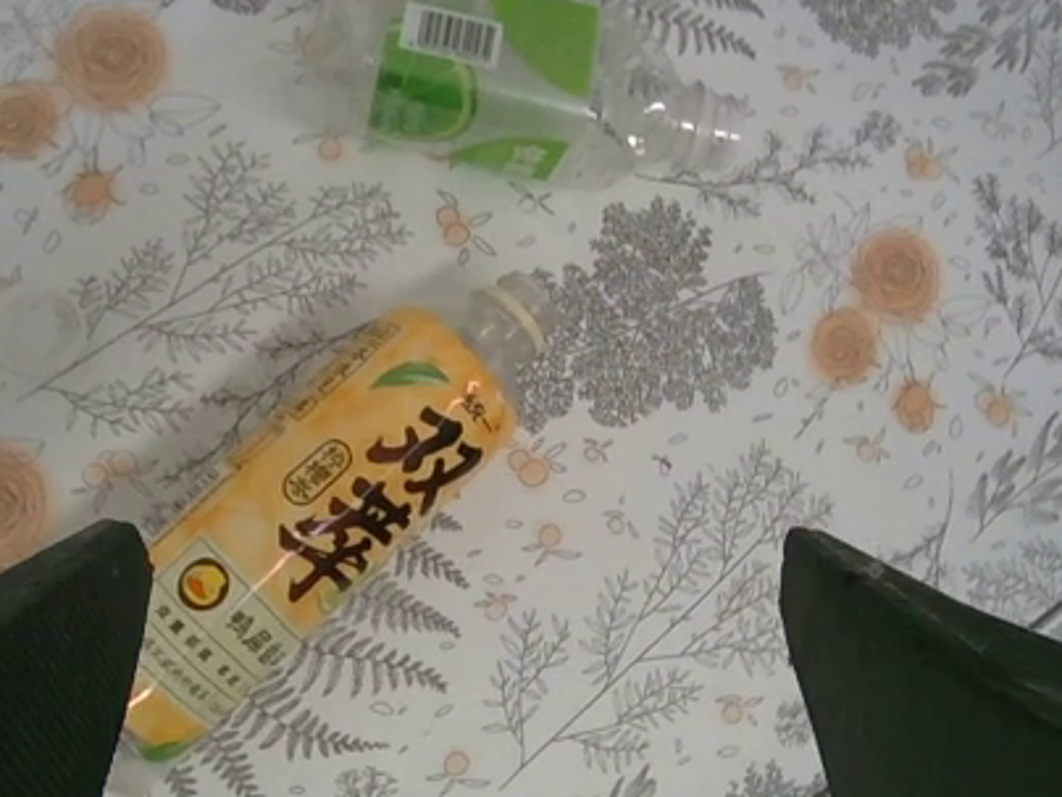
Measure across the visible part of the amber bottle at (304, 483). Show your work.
Real size ≈ 5.7 cm
Edges: (256, 435), (385, 562)
Size in pixels = √((385 - 256)² + (562 - 435)²) = 181 px
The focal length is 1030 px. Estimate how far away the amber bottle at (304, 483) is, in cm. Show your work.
Distance from the camera = focal length × real size / size in pixels = 1030 × 5.7 / 181 = 32.4 cm
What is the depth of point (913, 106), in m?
0.443
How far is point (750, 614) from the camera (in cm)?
39.6
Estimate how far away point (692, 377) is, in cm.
40.7
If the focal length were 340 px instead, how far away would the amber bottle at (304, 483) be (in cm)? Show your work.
Distance from the camera = focal length × real size / size in pixels = 340 × 5.7 / 181 = 10.7 cm
